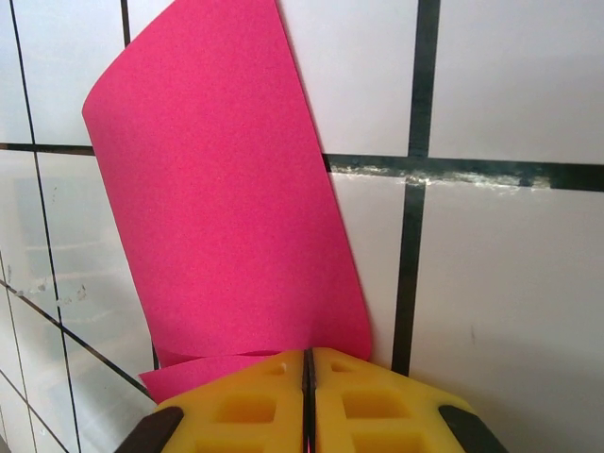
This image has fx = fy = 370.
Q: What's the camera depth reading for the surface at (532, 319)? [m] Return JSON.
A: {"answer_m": 0.062}
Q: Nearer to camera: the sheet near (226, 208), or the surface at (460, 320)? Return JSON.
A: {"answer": "surface at (460, 320)"}
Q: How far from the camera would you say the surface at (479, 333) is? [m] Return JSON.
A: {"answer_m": 0.068}
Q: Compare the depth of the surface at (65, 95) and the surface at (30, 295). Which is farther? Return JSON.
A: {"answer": "surface at (30, 295)"}
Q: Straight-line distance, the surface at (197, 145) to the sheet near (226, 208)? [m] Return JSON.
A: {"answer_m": 0.020}
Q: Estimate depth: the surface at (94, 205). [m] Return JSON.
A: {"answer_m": 0.157}
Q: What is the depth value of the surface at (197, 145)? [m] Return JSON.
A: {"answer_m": 0.105}
